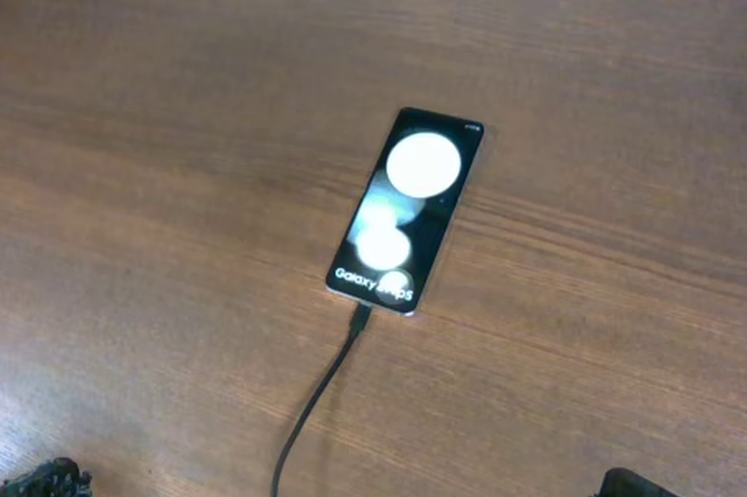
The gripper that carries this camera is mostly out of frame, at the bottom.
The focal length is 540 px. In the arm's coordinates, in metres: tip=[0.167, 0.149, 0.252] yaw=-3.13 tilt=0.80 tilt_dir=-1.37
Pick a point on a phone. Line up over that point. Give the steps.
Phone: pixel (384, 262)
Where the gripper would land: (421, 493)
Error right in the picture ≈ -0.021 m
Error up in the picture ≈ 0.160 m
Picture right, in the arm's axes = (cos(yaw), sin(yaw)) = (cos(-3.13), sin(-3.13)) = (-1.000, -0.012)
Picture up, in the arm's axes = (-sin(yaw), cos(yaw)) = (0.012, -1.000)
Move = error right * picture right + error up * picture up = -0.021 * (-1.000, -0.012) + 0.160 * (0.012, -1.000) = (0.023, -0.160) m
Target = tip + move = (0.167, 0.149) + (0.023, -0.160) = (0.190, -0.011) m
Length of the move = sqrt(0.023^2 + (-0.160)^2) = 0.162 m
Lined up before the move (within 0.02 m)? 0.162 >= 0.02, so no
